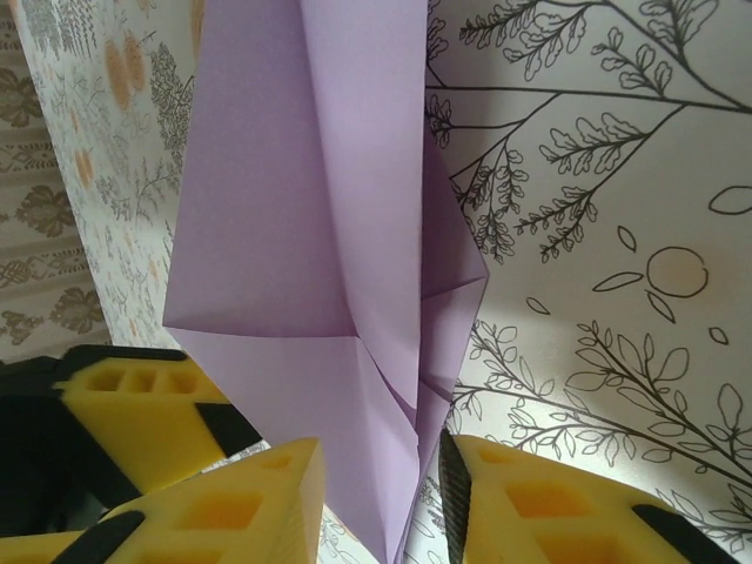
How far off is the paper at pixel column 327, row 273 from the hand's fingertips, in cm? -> about 5.6 cm
